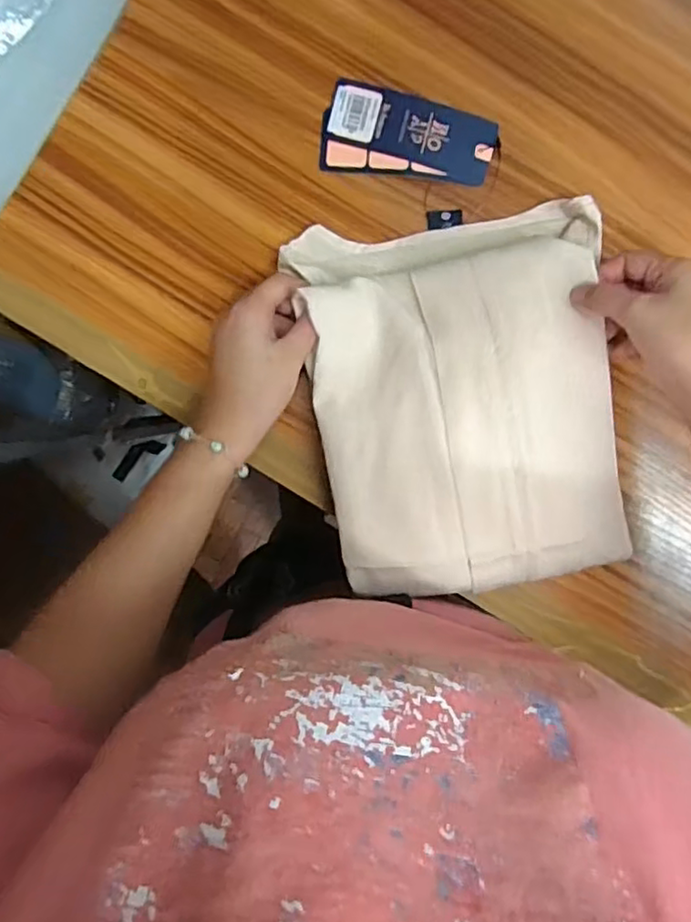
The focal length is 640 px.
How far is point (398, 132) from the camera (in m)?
0.45
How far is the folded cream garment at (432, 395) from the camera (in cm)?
45.0
